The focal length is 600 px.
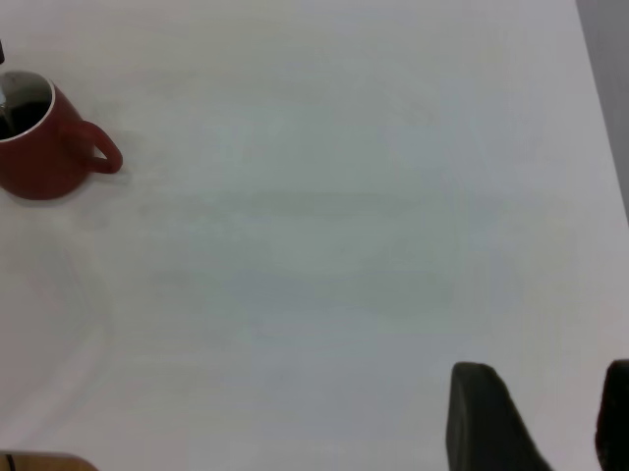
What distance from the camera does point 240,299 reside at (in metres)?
0.514

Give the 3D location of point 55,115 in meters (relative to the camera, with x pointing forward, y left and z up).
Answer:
(0.497, 0.209, 0.104)

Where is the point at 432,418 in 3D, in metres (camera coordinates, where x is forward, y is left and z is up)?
(0.464, -0.095, -0.138)

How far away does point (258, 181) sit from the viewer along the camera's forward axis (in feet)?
1.872

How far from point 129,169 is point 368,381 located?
0.303m

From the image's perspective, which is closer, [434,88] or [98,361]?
[98,361]

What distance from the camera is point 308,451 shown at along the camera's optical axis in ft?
1.492

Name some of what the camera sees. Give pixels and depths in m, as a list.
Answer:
- cup [44, 158]: 0.515 m

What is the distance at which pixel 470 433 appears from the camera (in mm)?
98

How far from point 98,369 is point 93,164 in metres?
0.192

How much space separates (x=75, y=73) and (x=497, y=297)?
19.01 inches

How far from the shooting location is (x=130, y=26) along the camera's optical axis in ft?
2.192

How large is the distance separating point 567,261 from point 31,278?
18.39 inches

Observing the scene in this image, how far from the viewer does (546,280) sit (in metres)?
0.517

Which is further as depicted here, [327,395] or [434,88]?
[434,88]

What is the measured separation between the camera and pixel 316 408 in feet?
1.541

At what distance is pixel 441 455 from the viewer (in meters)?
0.452

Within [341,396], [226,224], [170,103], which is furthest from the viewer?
[170,103]
